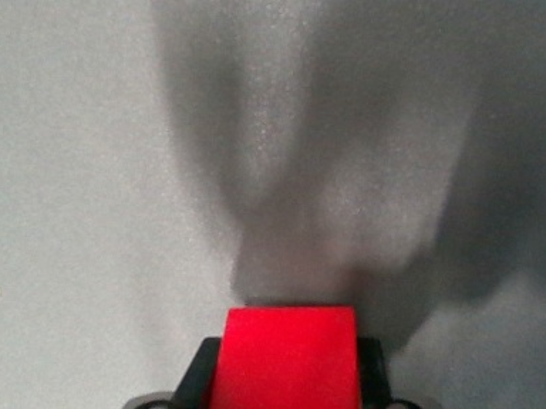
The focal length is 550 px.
<question>Is the separation between the red cube at pixel <287, 381> and the camera under 30 cm? True or false?</question>
<answer>true</answer>
<question>Of the two, pixel <131, 164> and pixel <7, 276>, which one is farther back? Use a full sentence.</question>
<answer>Between pixel <7, 276> and pixel <131, 164>, the one that lies farther from the camera is pixel <7, 276>.</answer>
<question>Is it more than 20 cm from the camera to pixel <275, 166>? True or false?</question>
<answer>false</answer>
<question>Where along the depth axis is pixel <94, 85>, counting from the camera? Use a full sentence.</question>
<answer>From where the picture was taken, pixel <94, 85> is about 12.8 cm away.</answer>
<question>How far is pixel <7, 276> away from the red cube at pixel <287, 381>? Use a full sentence.</question>
<answer>Going straight from pixel <7, 276> to the red cube at pixel <287, 381> covers 9.7 cm.</answer>
<question>Range to pixel <323, 168>? Use a full sentence.</question>
<answer>Looking through the camera, pixel <323, 168> is about 12.7 cm away.</answer>
<question>please estimate depth for pixel <344, 247>
Use a full sentence.</question>
<answer>From the look of it, pixel <344, 247> is 14.0 cm from the camera.</answer>
